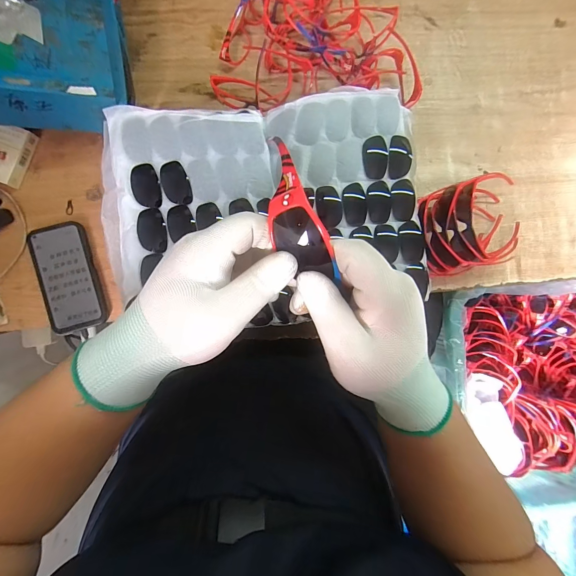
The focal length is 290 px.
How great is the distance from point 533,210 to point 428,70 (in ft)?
1.03

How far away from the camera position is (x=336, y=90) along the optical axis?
384 millimetres

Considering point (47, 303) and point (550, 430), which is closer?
point (47, 303)

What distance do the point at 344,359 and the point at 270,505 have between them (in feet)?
0.53

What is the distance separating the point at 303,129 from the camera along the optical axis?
376 millimetres

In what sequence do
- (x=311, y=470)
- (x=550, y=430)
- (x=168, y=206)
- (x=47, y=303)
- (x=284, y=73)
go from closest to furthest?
(x=311, y=470), (x=168, y=206), (x=47, y=303), (x=284, y=73), (x=550, y=430)

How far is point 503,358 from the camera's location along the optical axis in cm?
63.2

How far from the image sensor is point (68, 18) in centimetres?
37.5

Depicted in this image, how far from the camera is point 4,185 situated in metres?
0.46

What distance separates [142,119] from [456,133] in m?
0.51

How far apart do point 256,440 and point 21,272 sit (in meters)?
0.45

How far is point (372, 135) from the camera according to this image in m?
0.39

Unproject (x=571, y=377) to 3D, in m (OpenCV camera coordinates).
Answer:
(0.694, 0.220, 0.711)

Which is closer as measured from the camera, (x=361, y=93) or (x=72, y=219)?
(x=361, y=93)

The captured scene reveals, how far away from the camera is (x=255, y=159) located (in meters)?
0.38

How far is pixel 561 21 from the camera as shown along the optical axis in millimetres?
539

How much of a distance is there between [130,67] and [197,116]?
0.24 m

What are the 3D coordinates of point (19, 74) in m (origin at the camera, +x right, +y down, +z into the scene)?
(-0.325, -0.258, 0.351)

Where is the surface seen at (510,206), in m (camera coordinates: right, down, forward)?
(0.403, -0.147, 0.526)

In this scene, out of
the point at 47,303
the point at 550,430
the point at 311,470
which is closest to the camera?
the point at 311,470

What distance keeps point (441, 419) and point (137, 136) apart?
1.451 ft

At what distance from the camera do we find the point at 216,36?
0.49 metres

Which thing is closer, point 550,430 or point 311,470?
point 311,470
